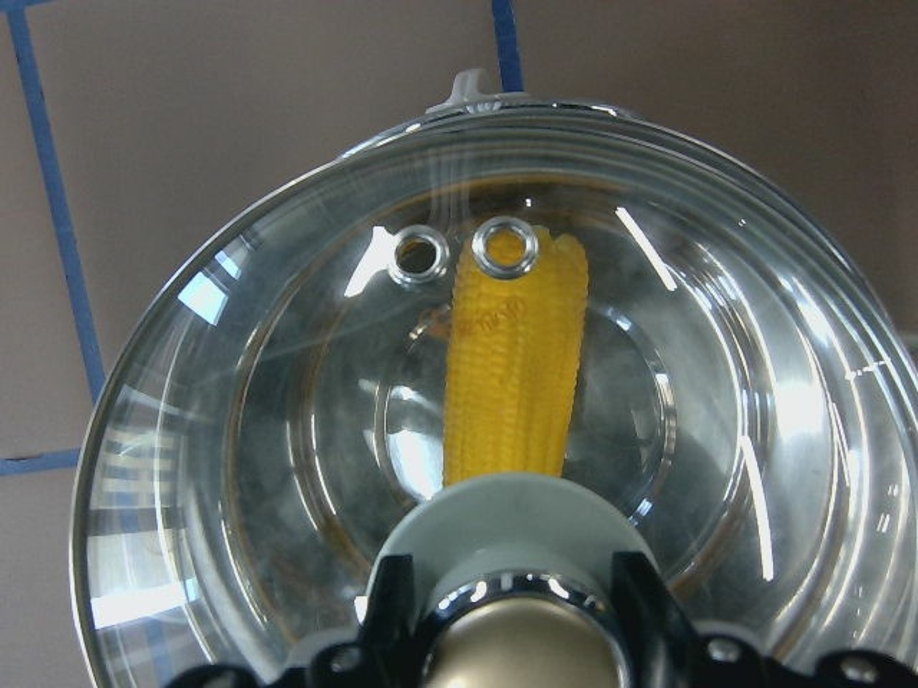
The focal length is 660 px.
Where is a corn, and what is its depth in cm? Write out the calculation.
Pixel: (518, 328)
Endpoints: (448, 351), (578, 363)
Apparent size = √((578 − 448)² + (363 − 351)²) = 131 px
Physical size ≈ 4.9 cm
Distance from the camera = focal length × physical size / apparent size = 660 × 4.9 / 131 = 24.7 cm
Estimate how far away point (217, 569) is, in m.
0.223
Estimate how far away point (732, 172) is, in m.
0.189
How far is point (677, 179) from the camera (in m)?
0.200
